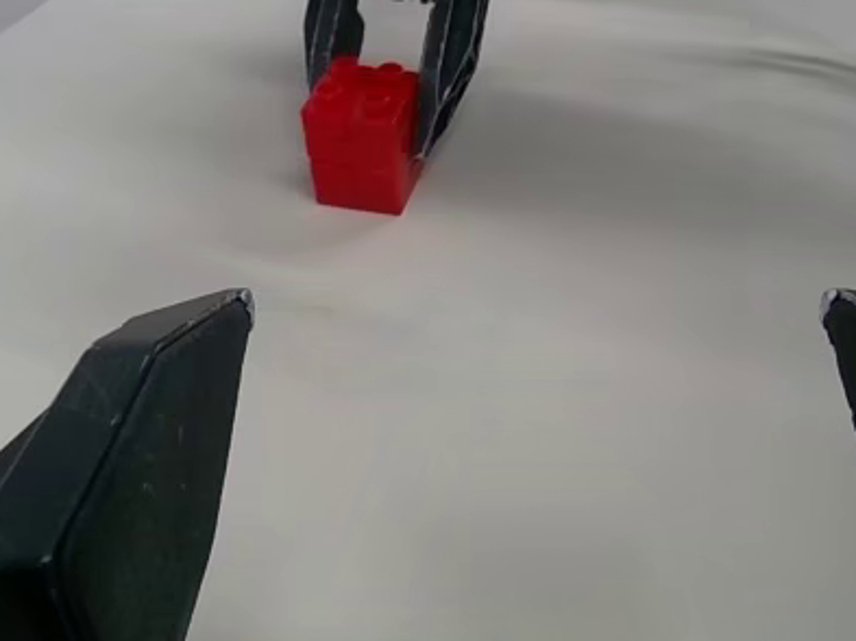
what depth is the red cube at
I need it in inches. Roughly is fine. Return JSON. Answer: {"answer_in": 11}
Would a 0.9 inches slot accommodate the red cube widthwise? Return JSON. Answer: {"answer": false}
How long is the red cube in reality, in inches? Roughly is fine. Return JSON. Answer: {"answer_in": 2}
